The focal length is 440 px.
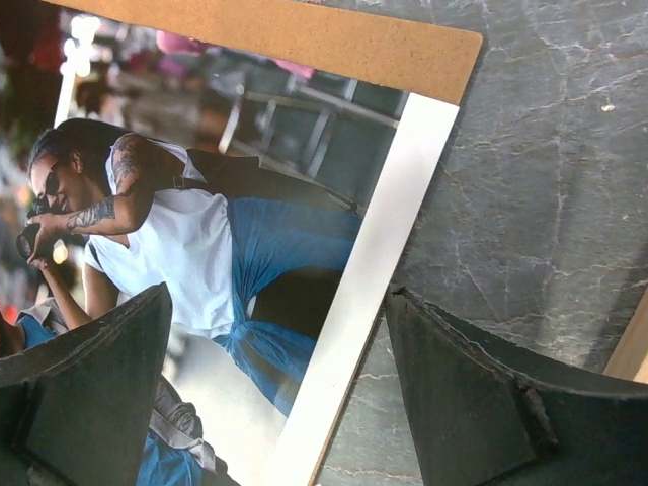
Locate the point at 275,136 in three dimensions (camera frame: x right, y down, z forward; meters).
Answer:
(-0.019, -0.040, 0.165)

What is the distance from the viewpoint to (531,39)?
0.141 m

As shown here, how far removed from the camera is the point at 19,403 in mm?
60

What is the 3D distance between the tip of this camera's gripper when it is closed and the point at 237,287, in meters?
0.029

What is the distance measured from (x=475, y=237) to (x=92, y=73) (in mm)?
177

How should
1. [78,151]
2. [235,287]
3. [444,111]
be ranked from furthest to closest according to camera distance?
[78,151] → [235,287] → [444,111]

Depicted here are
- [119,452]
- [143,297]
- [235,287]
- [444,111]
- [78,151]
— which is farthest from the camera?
[78,151]

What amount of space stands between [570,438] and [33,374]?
81 mm

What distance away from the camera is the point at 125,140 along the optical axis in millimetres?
187

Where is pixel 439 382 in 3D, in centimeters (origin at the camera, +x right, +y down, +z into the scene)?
(2.6, 3.2, 10.2)

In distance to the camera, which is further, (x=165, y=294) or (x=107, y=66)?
(x=107, y=66)

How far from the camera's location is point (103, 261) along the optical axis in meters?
0.195

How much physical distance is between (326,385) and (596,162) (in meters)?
0.114

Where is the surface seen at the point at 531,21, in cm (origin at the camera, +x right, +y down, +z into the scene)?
(6.3, -6.8, 14.0)

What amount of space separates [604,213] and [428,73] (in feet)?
0.225

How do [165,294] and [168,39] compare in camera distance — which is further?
[168,39]

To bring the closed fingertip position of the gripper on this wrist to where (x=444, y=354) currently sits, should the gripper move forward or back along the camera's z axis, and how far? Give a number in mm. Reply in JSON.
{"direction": "back", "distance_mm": 49}

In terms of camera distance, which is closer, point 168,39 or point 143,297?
point 143,297

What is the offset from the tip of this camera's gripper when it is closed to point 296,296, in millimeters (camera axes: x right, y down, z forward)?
(5, 3, 16)

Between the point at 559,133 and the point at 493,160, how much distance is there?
19mm

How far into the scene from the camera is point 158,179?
0.601ft

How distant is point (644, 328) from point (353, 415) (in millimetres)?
93

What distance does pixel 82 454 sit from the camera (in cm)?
7.9

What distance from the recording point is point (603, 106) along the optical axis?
13.5 centimetres

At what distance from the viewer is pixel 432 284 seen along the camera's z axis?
0.499 feet

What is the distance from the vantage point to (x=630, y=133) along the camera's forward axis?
0.134m

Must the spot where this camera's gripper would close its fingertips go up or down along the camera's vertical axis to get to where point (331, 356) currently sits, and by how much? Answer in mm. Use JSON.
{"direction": "down", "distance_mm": 25}
